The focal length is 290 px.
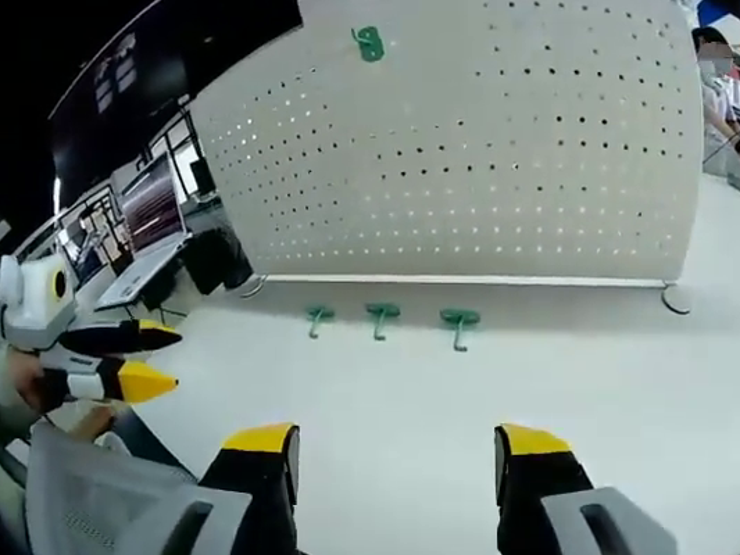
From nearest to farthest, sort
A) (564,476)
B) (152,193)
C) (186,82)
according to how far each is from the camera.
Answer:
(564,476)
(186,82)
(152,193)

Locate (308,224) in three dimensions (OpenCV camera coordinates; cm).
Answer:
(-9.1, -8.0, 42.8)

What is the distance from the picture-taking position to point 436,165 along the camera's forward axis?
0.305m

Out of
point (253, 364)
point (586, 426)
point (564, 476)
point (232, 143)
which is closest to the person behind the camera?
point (564, 476)

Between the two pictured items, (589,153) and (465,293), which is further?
(465,293)

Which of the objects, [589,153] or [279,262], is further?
[279,262]

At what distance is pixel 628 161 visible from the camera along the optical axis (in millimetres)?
201

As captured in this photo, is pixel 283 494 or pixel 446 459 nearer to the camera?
pixel 283 494

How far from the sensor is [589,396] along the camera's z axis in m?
0.187

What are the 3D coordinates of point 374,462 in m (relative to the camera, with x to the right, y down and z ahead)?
(0.001, 0.151, 0.206)

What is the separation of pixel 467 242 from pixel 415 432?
0.750ft

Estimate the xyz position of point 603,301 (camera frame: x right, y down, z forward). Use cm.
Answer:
(27.4, 2.6, 26.6)

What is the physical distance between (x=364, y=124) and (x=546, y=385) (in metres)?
0.332

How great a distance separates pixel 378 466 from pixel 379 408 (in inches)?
2.33

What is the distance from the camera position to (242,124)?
1.204 feet

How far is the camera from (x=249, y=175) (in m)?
0.420

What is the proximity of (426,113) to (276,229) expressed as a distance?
0.301m

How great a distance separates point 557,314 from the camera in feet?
0.915

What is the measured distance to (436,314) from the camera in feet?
1.115

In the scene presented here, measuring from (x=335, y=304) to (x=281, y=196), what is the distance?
0.182 metres

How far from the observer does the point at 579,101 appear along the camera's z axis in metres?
0.196

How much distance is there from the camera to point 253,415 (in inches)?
10.98

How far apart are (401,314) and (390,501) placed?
0.223 meters
